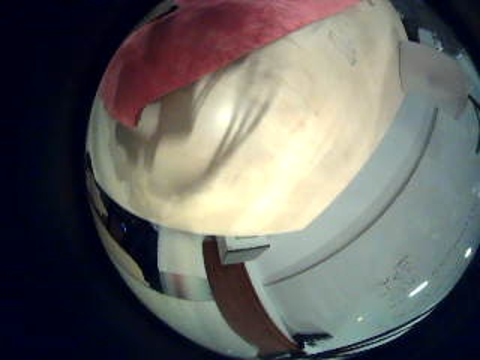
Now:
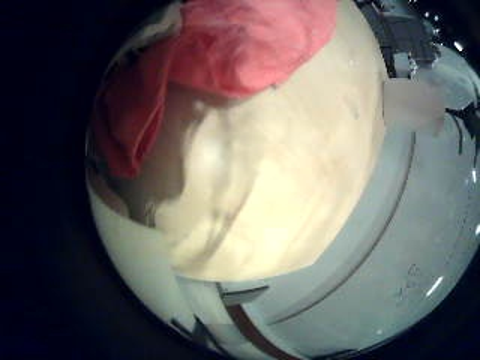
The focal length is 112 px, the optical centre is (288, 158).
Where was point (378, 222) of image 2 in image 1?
[381, 199]
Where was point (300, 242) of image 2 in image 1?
[280, 202]
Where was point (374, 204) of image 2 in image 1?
[380, 179]
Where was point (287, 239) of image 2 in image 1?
[260, 196]
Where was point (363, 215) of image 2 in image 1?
[367, 187]
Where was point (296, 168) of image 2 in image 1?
[253, 113]
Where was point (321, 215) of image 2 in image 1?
[304, 176]
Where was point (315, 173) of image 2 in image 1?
[285, 121]
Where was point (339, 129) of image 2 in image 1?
[323, 70]
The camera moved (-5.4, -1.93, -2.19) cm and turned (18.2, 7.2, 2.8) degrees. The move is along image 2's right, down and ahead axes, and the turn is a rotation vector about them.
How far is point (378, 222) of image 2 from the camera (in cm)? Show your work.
In image 1: (381, 199)
Lens distortion: too large to triangulate
Depth: about 51.6 cm
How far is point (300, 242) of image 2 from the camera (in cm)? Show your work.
In image 1: (280, 202)
Lens distortion: too large to triangulate
Depth: about 17.6 cm
